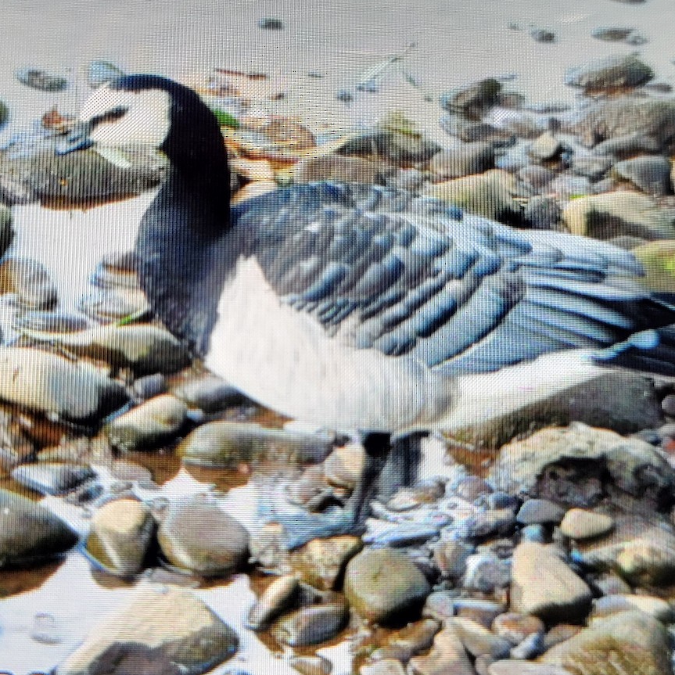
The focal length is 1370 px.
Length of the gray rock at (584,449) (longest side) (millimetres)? 138mm
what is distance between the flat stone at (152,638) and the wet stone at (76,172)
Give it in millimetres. 372mm
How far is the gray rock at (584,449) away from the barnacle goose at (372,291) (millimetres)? 212mm
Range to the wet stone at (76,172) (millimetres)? 1099mm
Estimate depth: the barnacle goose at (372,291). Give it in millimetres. 1074mm
